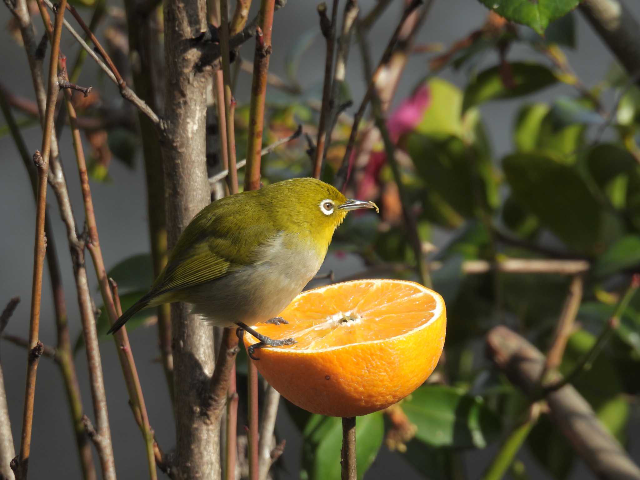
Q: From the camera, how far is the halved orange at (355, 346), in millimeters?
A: The estimated depth of the halved orange at (355, 346) from the camera is 352 mm.
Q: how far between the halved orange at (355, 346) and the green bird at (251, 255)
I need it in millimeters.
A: Going straight from the halved orange at (355, 346) to the green bird at (251, 255) covers 64 mm.
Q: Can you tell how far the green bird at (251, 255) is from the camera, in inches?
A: From the lens, the green bird at (251, 255) is about 15.5 in away.
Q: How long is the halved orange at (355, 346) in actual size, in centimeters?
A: Lengthwise, the halved orange at (355, 346) comes in at around 6.6 cm.
